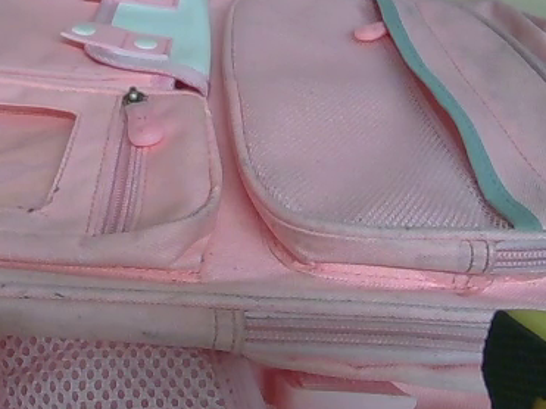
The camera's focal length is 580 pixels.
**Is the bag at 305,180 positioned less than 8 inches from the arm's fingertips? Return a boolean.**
true

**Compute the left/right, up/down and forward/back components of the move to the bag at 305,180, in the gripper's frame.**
right: 1.5 inches; down: 1.4 inches; forward: 4.2 inches

